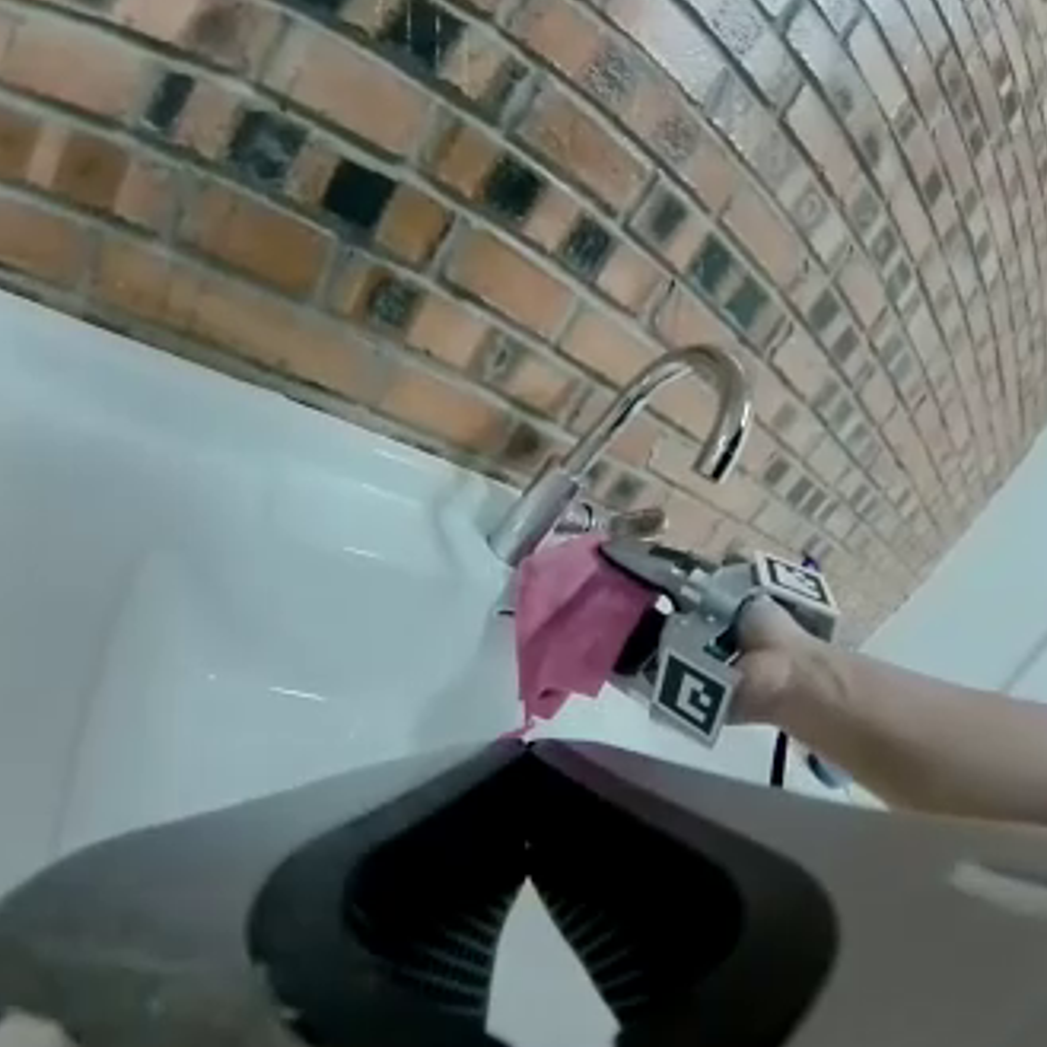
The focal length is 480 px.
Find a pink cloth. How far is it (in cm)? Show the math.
Position in the image: (577, 606)
Edges: (517, 630), (631, 630)
Span in the image = 631 − 517 = 114 px
True span ≈ 9.3 cm
Distance = focal length × true span ÷ span in the image = 480 × 9.3 ÷ 114 = 39.2 cm
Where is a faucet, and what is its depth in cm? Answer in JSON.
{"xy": [542, 504], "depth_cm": 43.2}
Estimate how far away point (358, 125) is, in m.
0.28
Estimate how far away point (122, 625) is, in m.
0.24
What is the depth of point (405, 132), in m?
0.29
